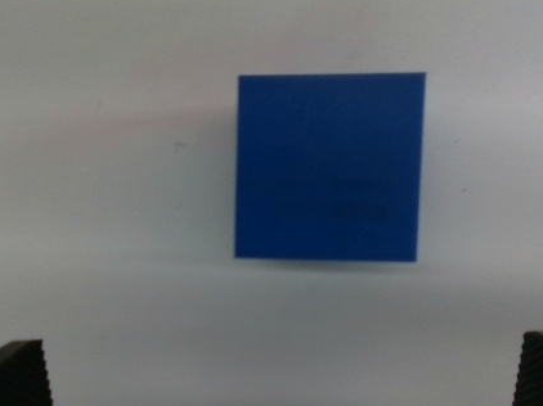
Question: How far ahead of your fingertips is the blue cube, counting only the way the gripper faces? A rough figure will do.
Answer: 2 inches

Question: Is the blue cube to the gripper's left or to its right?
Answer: Right

